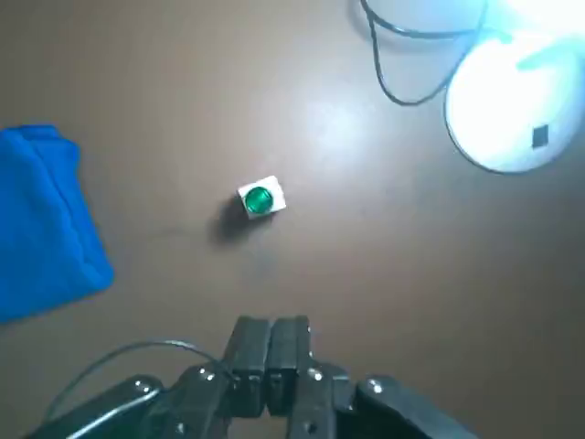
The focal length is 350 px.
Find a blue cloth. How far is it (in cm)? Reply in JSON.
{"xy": [53, 262], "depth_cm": 34.7}
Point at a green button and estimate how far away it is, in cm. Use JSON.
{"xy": [259, 200], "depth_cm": 29.2}
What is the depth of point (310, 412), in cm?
8.2
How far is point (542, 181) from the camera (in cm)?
37.2
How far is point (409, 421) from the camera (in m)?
0.084
